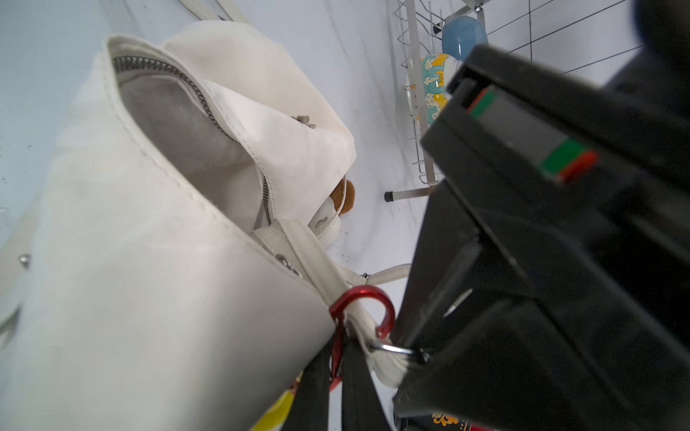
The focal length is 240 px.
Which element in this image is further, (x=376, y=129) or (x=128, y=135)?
(x=376, y=129)

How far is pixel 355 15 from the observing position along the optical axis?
14.04 inches

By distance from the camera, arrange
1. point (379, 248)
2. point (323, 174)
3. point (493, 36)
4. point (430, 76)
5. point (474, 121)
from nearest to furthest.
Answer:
point (474, 121) → point (323, 174) → point (430, 76) → point (379, 248) → point (493, 36)

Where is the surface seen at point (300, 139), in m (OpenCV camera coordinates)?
(-0.025, -0.052, 0.176)

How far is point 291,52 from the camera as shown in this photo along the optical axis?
0.29 meters

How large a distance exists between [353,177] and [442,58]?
190 millimetres

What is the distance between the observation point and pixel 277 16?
10.92 inches

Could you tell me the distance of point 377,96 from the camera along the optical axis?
382mm

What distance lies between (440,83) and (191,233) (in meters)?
0.36

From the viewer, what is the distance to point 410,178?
436 millimetres

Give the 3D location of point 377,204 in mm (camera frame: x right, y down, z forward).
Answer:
(66, -16, 379)

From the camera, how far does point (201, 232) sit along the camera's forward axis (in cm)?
6.3

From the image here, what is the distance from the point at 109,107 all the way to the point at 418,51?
348mm

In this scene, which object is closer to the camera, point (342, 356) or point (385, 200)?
point (342, 356)

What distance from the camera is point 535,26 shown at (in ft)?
1.54

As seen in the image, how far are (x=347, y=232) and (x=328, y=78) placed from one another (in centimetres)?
19.7

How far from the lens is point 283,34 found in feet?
0.93

